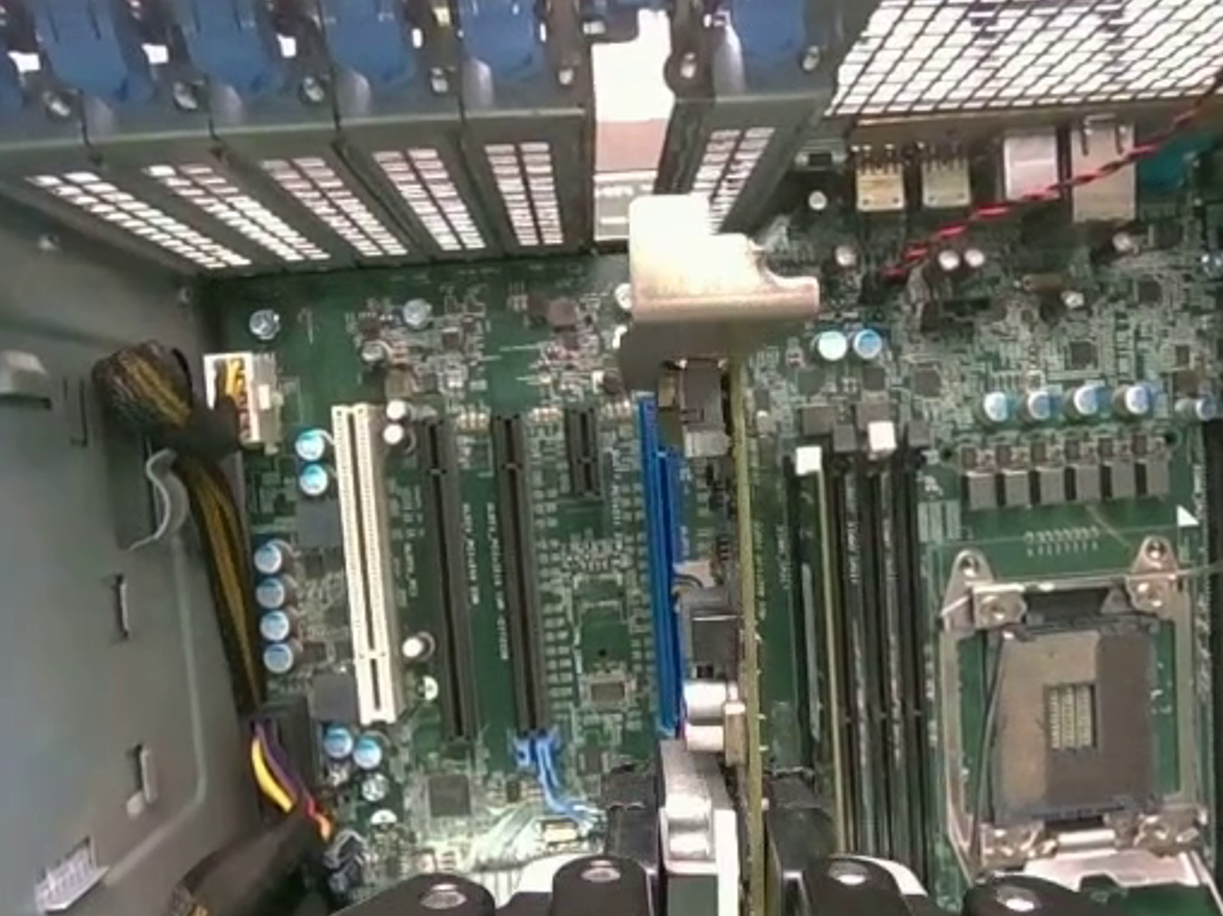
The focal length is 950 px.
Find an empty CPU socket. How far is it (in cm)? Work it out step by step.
Pixel: (1075, 710)
Opposite edges: (1071, 627), (1074, 819)
Size in the image = √((1074 − 1071)² + (819 − 627)²) = 192 px
Physical size ≈ 5.7 cm
Depth = focal length × physical size / size in the image = 950 × 5.7 / 192 = 28.2 cm
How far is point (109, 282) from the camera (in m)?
0.208
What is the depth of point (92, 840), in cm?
18.7
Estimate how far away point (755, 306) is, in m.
0.125
